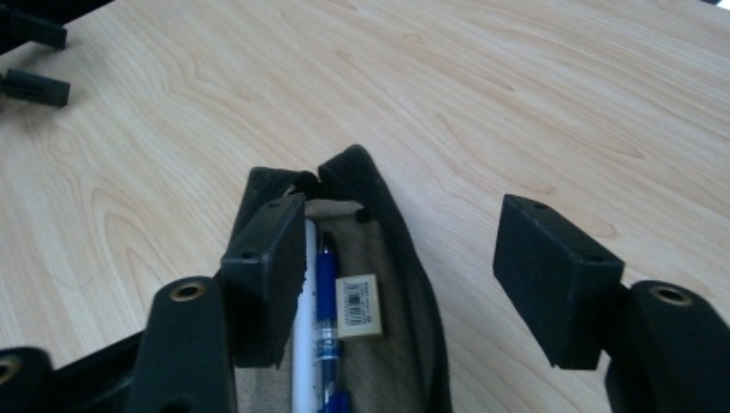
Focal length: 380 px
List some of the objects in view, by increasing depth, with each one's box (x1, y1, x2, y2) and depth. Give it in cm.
white marker: [293, 220, 320, 413], 18.3 cm
blue pen: [317, 232, 346, 413], 19.1 cm
dark green pencil case: [236, 146, 451, 413], 19.1 cm
beige eraser: [336, 274, 382, 339], 20.9 cm

